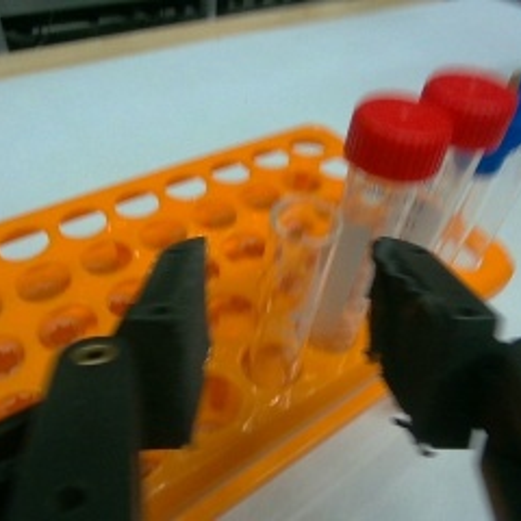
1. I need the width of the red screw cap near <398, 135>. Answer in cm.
It's about 1.9cm across.
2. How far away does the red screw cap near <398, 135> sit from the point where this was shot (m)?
Roughly 0.091m from the viewpoint.
